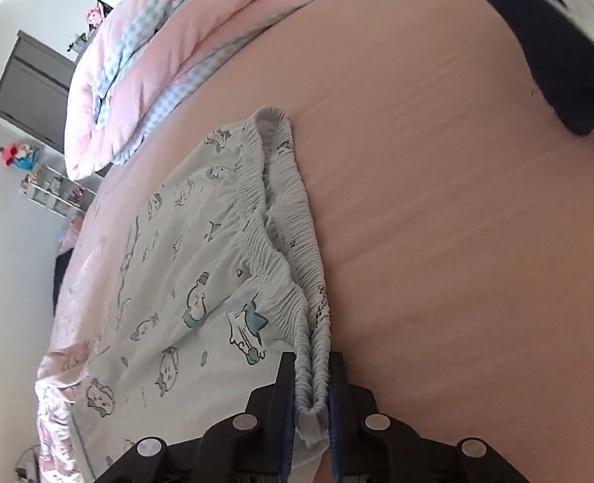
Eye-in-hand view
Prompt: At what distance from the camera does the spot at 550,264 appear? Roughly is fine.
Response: Approximately 3 inches.

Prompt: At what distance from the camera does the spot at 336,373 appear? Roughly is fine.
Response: Approximately 4 inches.

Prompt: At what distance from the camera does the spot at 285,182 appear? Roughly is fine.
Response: Approximately 8 inches.

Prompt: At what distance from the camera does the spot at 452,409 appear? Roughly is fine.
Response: Approximately 3 inches.

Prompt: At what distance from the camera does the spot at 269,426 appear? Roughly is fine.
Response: Approximately 3 inches.

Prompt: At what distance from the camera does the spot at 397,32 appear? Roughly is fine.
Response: Approximately 9 inches.

